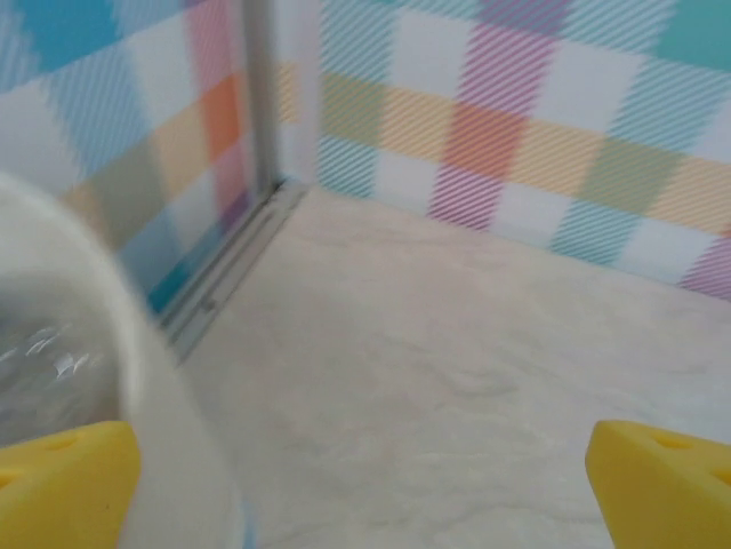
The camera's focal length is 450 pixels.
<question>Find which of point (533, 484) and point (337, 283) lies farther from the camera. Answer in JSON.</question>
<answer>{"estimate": "point (337, 283)"}</answer>
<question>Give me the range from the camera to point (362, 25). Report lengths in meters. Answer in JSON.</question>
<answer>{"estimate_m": 0.513}</answer>
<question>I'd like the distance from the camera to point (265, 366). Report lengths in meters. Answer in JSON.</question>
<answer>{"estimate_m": 0.454}</answer>
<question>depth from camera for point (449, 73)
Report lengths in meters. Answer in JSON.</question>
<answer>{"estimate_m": 0.517}</answer>
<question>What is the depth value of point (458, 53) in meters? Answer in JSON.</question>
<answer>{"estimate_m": 0.500}</answer>
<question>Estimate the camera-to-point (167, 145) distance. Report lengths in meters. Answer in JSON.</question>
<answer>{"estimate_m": 0.471}</answer>
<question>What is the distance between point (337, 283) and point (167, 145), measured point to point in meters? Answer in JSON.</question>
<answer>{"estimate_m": 0.239}</answer>
